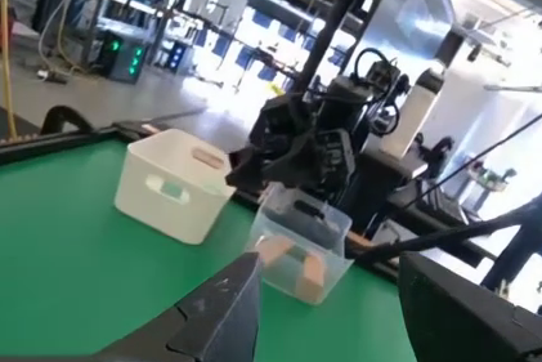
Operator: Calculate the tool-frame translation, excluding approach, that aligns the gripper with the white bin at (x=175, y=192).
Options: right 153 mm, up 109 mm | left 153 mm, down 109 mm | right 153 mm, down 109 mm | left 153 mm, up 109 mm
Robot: left 153 mm, down 109 mm
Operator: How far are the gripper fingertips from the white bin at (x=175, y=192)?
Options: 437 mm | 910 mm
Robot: 437 mm
